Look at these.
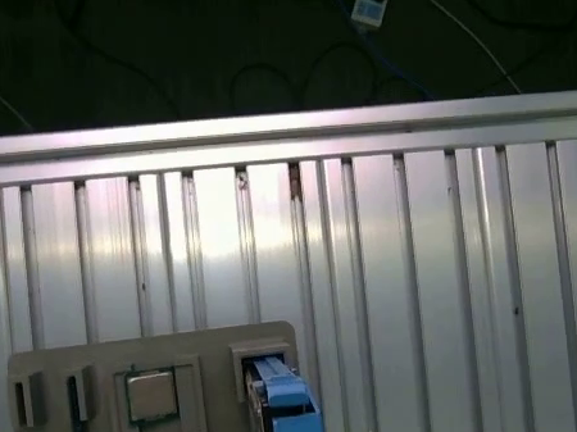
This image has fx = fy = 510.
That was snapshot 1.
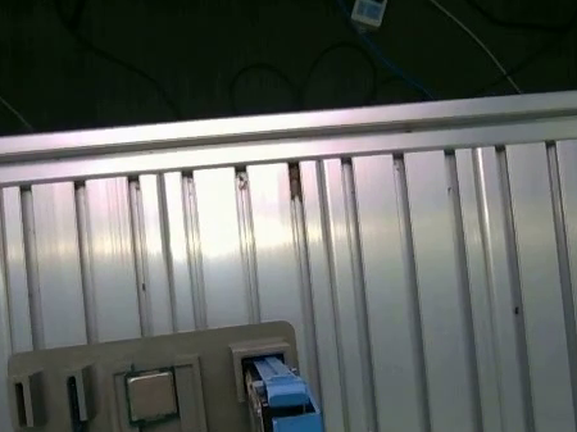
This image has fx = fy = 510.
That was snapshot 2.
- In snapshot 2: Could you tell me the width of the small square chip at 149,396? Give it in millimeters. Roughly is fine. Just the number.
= 32
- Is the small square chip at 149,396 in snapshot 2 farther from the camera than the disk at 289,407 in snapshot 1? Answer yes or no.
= Yes
